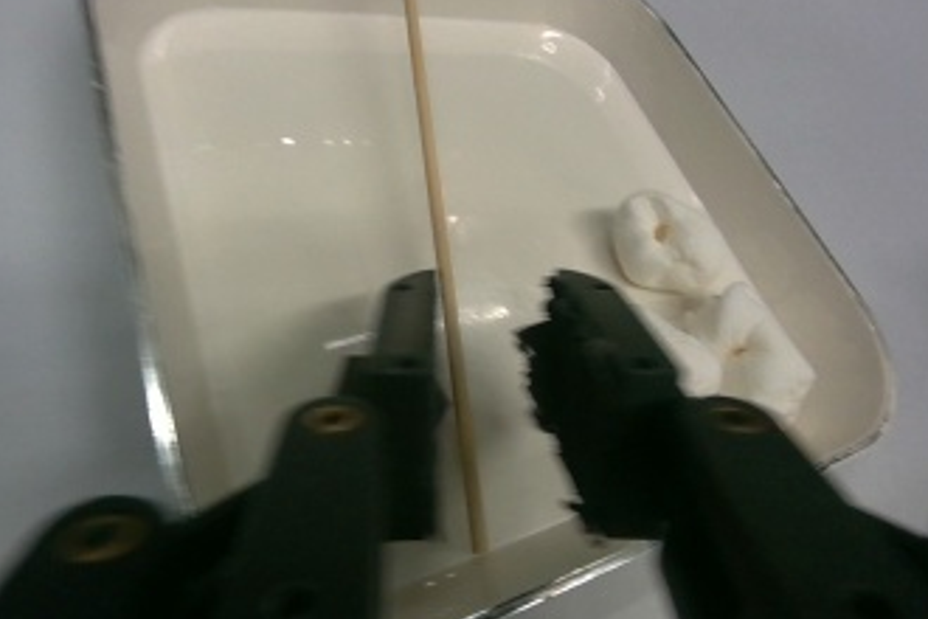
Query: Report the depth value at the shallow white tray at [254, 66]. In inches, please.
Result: I'd say 5.5 in.
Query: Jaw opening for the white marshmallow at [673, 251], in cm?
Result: roughly 2.5 cm
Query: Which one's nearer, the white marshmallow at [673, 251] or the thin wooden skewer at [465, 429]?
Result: the thin wooden skewer
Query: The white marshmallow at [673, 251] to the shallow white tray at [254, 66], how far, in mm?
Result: Somewhere around 105 mm.
